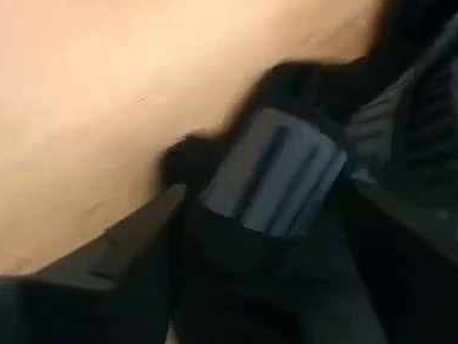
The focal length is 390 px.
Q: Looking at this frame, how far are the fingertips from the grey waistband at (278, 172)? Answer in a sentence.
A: The grey waistband at (278, 172) is located 1.6 cm from the end effector's fingertips.
